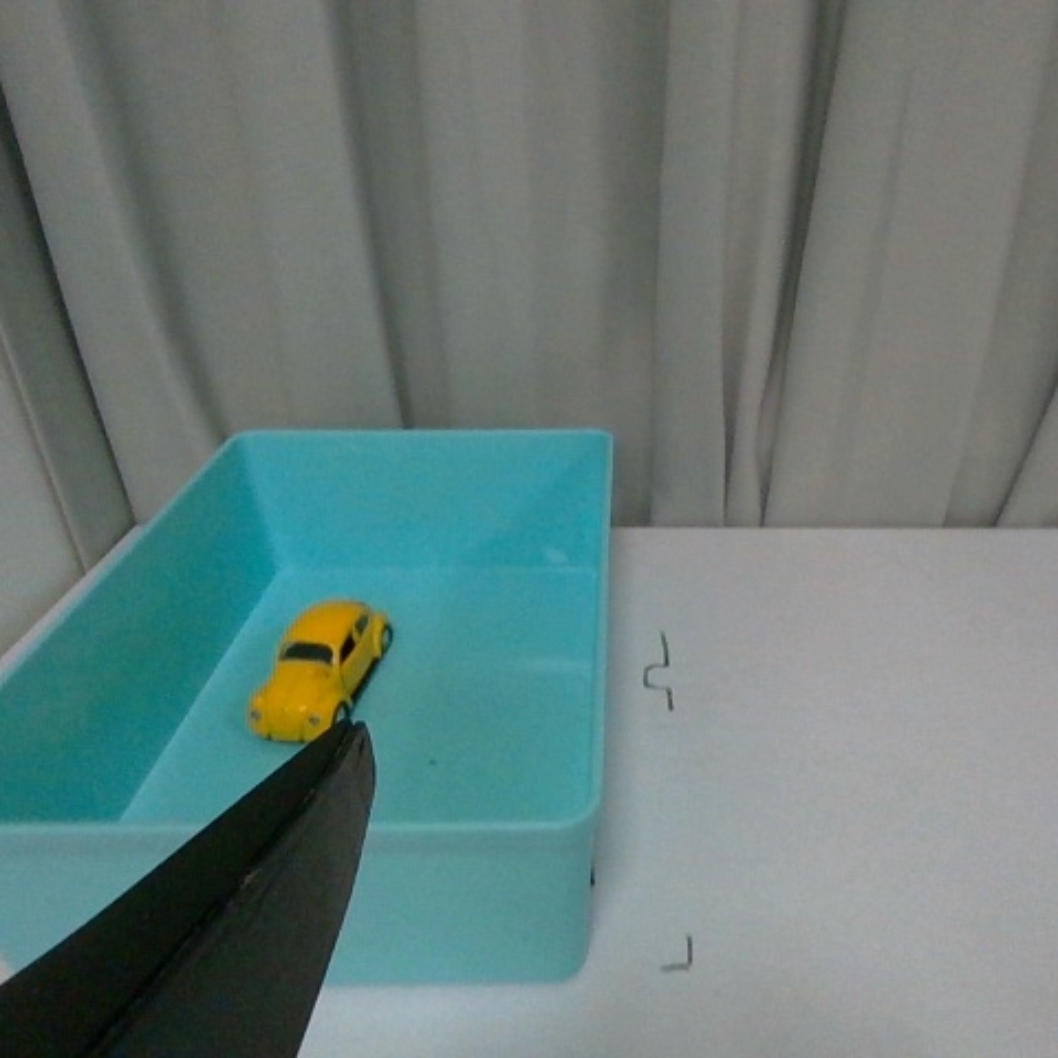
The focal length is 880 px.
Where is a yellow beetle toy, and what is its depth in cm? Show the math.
Pixel: (320, 668)
Opposite edges: (274, 741), (359, 602)
Size in the image = sqrt((359 - 274)^2 + (741 - 602)^2) = 163 px
Physical size ≈ 8.7 cm
Depth = focal length * physical size / size in the image = 880 * 8.7 / 163 = 47.0 cm
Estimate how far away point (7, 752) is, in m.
0.35
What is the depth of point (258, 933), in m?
0.08
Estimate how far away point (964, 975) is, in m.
0.36
